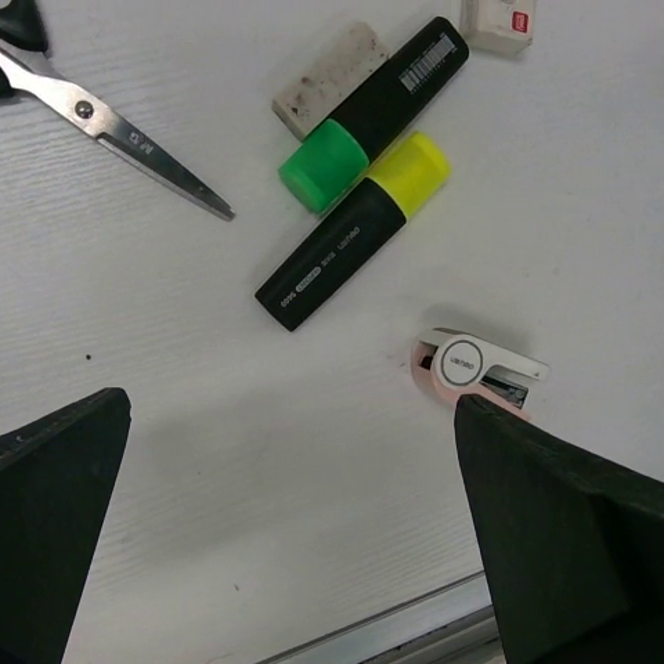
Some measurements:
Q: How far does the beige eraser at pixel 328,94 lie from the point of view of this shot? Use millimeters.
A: The camera is 229 millimeters from the beige eraser at pixel 328,94.
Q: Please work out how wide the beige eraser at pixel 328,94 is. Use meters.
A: Around 0.020 meters across.
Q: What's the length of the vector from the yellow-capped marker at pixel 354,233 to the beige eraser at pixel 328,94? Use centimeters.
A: They're about 6.0 centimeters apart.
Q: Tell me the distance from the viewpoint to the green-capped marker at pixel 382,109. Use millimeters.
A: About 232 millimeters.
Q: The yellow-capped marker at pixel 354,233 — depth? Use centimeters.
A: That's 23.5 centimeters.
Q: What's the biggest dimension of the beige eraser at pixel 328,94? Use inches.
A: around 2.2 inches
